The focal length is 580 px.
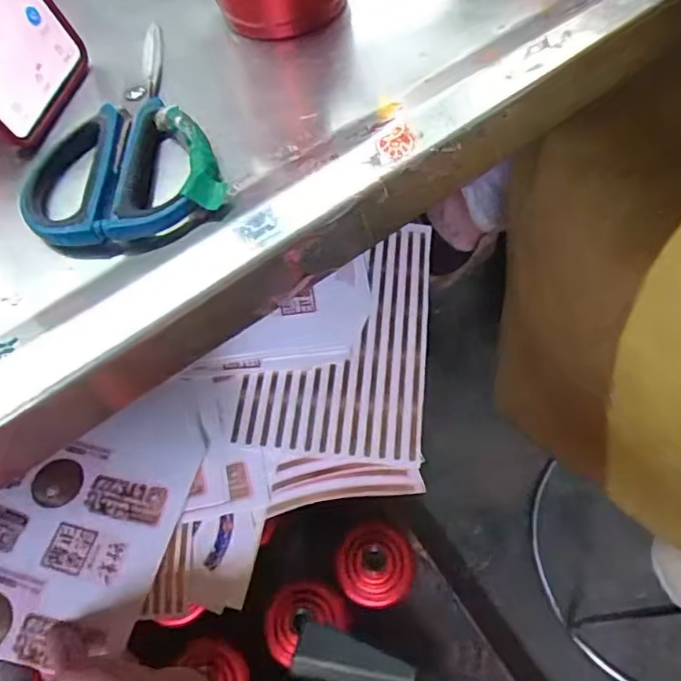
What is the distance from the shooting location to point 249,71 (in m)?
0.316

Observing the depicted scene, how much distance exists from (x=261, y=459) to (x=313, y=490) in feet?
0.159

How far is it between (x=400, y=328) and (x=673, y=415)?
0.227 metres

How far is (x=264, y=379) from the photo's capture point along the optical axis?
0.489 m

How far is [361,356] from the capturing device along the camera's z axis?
1.669ft

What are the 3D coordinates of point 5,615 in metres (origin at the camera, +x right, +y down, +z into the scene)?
(-0.233, 0.191, 0.408)

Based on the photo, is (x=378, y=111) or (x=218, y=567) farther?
(x=218, y=567)

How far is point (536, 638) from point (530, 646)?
0.043 feet

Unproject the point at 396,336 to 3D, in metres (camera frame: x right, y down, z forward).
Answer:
(0.049, -0.004, 0.512)

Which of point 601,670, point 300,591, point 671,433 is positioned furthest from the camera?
point 601,670

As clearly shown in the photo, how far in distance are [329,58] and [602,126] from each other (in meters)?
0.213

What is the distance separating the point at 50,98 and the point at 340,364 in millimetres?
293

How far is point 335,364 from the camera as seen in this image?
0.505 metres

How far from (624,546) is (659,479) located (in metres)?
0.500

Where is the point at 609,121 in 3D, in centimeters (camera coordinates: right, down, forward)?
(19.1, -15.5, 40.6)

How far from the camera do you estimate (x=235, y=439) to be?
47.3 cm

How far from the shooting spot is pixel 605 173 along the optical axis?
42.3 cm

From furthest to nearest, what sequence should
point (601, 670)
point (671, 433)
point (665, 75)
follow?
point (601, 670) → point (665, 75) → point (671, 433)

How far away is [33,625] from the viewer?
1.316 feet

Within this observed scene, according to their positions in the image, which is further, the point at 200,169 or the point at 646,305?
the point at 646,305

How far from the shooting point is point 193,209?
0.838 ft

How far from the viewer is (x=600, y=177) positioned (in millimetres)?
425

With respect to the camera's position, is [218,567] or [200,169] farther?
[218,567]
